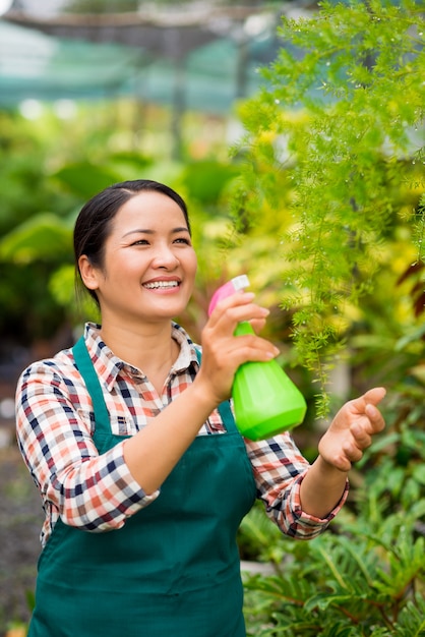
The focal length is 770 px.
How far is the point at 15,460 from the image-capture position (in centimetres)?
545

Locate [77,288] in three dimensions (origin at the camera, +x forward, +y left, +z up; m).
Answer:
(1.60, 0.28, 0.06)

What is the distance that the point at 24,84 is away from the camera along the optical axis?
20.4 ft

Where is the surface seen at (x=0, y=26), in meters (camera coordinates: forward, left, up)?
(5.34, 1.48, 2.03)

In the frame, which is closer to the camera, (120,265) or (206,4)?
(120,265)

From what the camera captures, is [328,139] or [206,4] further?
[206,4]

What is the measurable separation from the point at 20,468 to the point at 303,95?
4.40 meters

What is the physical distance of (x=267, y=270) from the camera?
13.7ft

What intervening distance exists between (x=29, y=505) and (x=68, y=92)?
3.67 metres

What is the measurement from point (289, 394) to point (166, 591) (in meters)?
0.44

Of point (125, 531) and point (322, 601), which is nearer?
point (125, 531)

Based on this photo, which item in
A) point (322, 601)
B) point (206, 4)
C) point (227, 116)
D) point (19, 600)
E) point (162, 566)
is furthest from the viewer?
point (227, 116)

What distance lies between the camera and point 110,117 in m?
12.0

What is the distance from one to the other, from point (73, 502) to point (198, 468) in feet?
0.89

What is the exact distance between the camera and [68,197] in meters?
8.46

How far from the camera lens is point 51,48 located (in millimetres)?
5516

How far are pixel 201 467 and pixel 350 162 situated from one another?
56 cm

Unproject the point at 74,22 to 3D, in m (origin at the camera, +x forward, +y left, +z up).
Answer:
(5.07, 0.91, 1.95)

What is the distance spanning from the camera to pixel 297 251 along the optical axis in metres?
1.25

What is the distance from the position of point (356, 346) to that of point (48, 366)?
292 centimetres

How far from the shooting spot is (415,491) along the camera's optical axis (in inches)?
101

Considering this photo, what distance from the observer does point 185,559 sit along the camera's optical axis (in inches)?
49.4

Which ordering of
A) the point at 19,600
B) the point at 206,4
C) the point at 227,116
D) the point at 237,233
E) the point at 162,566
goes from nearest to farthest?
the point at 162,566, the point at 237,233, the point at 19,600, the point at 206,4, the point at 227,116
